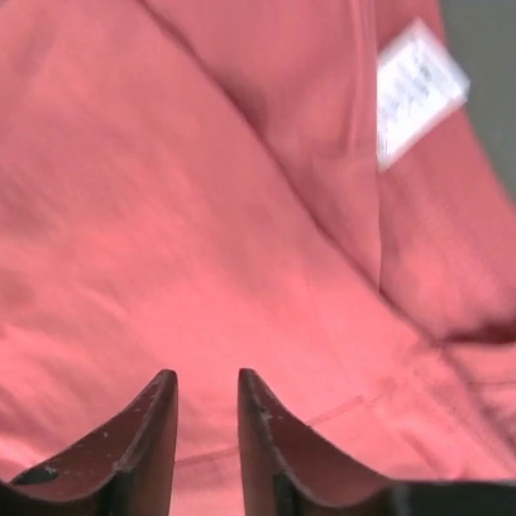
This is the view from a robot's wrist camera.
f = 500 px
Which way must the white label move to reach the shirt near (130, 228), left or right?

left

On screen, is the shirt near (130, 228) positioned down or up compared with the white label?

down

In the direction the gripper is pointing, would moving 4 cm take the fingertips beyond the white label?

No

